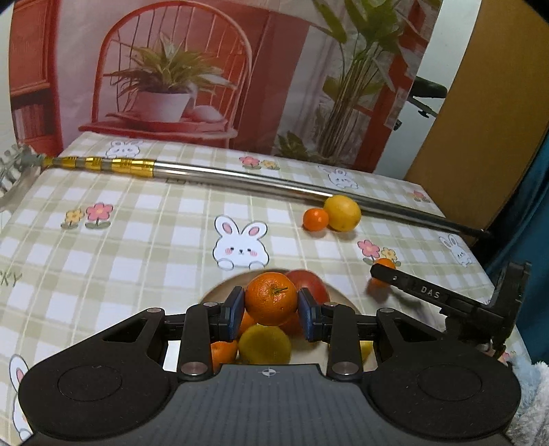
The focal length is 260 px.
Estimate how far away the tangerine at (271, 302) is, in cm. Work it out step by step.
Physical size ≈ 3.3 cm
Edge pixels: (271, 271), (271, 326)
Size in the image = 326 - 271 = 55 px
Depth = focal length · physical size / size in the image = 260 · 3.3 / 55 = 15.6 cm
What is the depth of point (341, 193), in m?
0.47
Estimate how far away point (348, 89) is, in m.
0.69
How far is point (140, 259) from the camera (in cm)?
29.3
